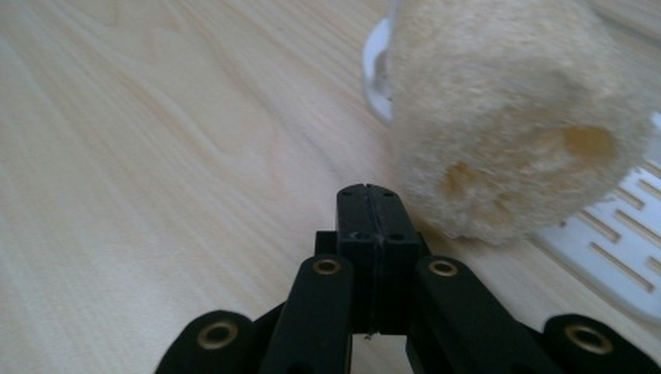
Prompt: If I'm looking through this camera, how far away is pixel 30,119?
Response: Pixel 30,119 has a depth from the camera of 162 millimeters.

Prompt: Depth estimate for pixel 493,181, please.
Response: In this image, the depth of pixel 493,181 is roughly 93 millimeters.

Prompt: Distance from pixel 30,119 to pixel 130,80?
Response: Pixel 130,80 and pixel 30,119 are 49 millimeters apart.

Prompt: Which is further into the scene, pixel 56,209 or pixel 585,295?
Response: Ranking pixel 56,209 and pixel 585,295 by depth, the farther comes out as pixel 56,209.

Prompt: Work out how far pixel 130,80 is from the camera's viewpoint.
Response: Along the camera's viewing axis, pixel 130,80 is 169 millimeters out.

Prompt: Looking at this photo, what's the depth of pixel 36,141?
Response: In this image, the depth of pixel 36,141 is roughly 156 millimeters.

